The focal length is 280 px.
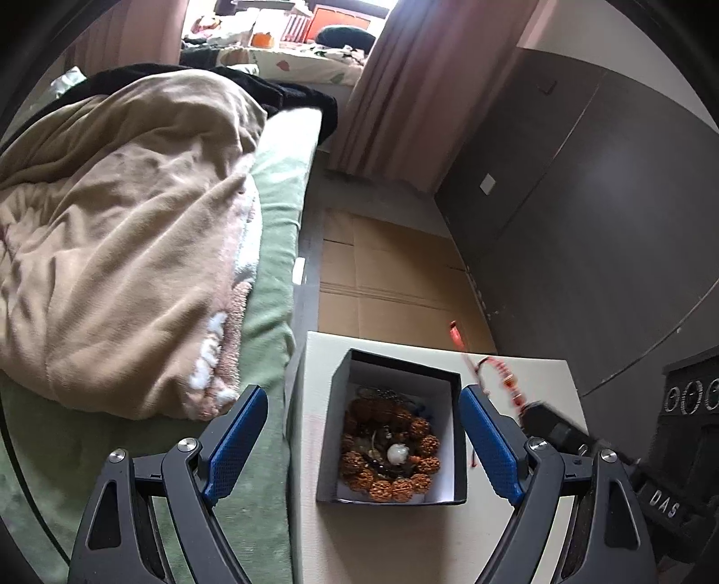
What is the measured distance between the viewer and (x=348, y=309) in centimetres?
89.3

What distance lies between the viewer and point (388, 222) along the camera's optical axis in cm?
128.4

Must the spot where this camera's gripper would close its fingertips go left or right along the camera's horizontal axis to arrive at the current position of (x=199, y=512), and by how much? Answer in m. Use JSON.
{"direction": "left", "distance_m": 0.039}

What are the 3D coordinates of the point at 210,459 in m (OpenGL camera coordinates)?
(-0.044, -0.043, -0.064)

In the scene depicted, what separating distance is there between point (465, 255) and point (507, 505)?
1212 millimetres

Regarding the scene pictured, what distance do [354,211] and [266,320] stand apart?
3.568 feet

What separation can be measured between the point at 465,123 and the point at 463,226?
1.893ft

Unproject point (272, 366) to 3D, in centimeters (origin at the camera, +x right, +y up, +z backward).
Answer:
(-8.5, -5.1, -25.1)

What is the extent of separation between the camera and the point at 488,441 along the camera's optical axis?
83mm

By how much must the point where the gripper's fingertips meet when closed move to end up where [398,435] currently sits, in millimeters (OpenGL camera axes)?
(30, -65, -78)

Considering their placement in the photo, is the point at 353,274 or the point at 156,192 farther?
the point at 353,274

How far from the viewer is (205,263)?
0.244 meters

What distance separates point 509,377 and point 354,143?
4.377 feet

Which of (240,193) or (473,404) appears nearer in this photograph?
(473,404)

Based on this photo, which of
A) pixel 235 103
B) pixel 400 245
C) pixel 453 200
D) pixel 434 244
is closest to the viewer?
pixel 235 103

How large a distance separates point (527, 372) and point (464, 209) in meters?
1.180

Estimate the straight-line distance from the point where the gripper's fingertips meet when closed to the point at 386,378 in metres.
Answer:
0.111

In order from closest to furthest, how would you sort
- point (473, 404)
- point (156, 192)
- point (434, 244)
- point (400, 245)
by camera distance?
point (473, 404) → point (156, 192) → point (400, 245) → point (434, 244)

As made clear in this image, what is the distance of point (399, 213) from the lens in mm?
1372

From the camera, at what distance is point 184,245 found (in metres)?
0.229

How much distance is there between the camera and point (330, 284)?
93.0cm

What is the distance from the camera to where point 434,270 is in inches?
45.83

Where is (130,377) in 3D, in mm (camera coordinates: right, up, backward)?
(-166, -47, -143)

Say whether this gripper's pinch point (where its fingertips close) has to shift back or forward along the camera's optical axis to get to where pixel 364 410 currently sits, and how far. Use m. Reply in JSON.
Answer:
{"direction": "forward", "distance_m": 0.081}

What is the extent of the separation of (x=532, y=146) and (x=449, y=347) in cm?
91.3

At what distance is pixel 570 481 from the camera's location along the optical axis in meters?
0.053
